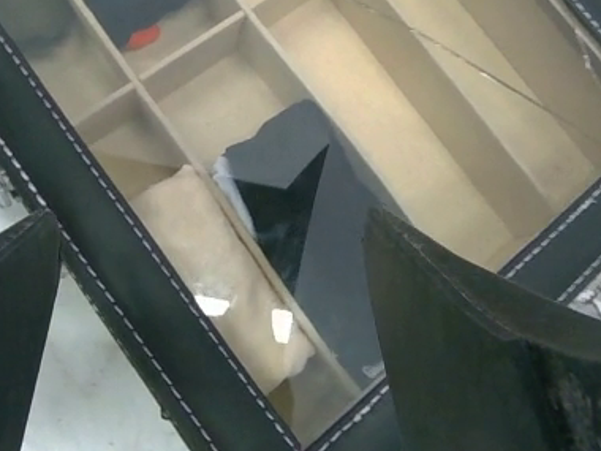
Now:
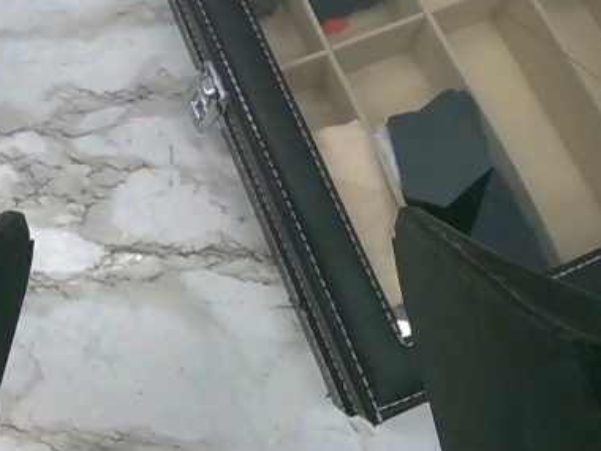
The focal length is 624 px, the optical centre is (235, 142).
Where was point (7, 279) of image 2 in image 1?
on the gripper
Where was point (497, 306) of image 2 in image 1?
on the gripper
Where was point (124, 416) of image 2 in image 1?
out of view
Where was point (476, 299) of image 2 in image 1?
on the gripper
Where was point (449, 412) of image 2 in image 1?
on the gripper
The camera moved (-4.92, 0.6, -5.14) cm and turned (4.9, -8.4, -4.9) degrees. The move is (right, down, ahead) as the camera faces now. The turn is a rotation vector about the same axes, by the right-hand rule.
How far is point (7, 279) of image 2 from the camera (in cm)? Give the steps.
Match in image 1: it moves with the camera, so can't triangulate
Depth ≈ 13.3 cm
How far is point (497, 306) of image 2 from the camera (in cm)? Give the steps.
Match in image 1: it moves with the camera, so can't triangulate
Depth ≈ 9.1 cm
